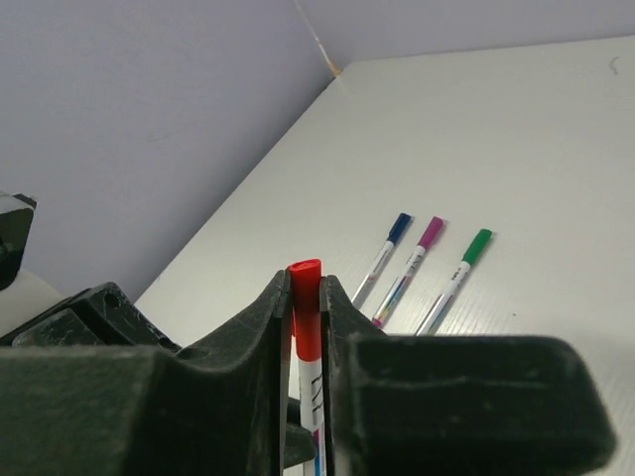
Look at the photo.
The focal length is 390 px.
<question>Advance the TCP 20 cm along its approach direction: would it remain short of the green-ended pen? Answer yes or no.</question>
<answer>No</answer>
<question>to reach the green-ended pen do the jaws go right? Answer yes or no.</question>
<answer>Yes</answer>
